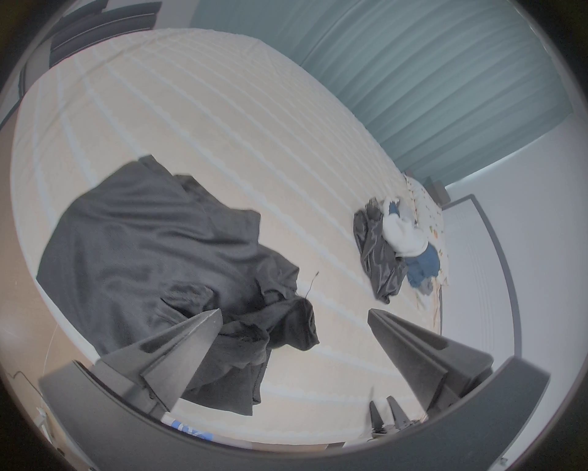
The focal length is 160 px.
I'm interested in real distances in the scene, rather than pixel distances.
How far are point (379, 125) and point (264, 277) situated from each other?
154.8 centimetres

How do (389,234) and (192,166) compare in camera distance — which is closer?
(192,166)

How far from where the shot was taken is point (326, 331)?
23.6cm

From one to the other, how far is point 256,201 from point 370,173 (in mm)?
522

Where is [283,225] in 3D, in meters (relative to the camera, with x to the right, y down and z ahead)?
(-0.016, -0.017, 0.254)

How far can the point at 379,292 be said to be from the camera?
324 mm

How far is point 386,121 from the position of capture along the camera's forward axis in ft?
3.410

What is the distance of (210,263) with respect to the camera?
0.528 feet

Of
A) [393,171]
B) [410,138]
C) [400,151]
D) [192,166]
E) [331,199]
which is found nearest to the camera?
[192,166]

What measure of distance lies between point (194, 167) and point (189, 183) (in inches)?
1.91

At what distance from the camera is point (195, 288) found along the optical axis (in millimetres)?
143

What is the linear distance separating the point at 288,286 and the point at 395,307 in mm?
370

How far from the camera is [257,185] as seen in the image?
0.819ft

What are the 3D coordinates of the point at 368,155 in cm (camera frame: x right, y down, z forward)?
(35.6, -37.7, 65.8)

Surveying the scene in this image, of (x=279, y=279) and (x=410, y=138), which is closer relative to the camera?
(x=279, y=279)

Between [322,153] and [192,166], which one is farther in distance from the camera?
[322,153]

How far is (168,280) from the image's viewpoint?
13.2 centimetres

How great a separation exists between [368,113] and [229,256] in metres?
1.543

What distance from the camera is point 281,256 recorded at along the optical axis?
216 millimetres

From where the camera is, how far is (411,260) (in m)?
0.428

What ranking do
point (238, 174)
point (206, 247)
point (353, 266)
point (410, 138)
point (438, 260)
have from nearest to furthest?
1. point (206, 247)
2. point (238, 174)
3. point (353, 266)
4. point (438, 260)
5. point (410, 138)

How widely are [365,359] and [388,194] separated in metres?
0.619

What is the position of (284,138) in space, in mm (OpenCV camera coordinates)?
(-19, -224, 334)
